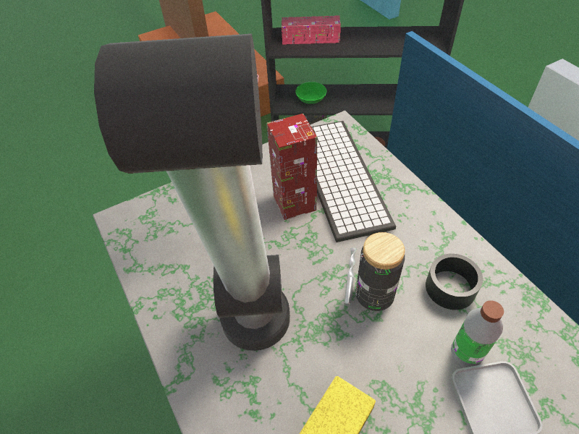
Along the optical axis, the keyboard at (347, 186) is offset behind the box at (293, 165) by 14.7 centimetres.
A string stretched from the jar at (379, 270) to the box at (293, 165) would measure 26.9 centimetres.
The distance between the camera and the jar at (379, 270) comes out to 76.2 centimetres.
From the lens, pixel (402, 155) is about 142.5 centimetres away.
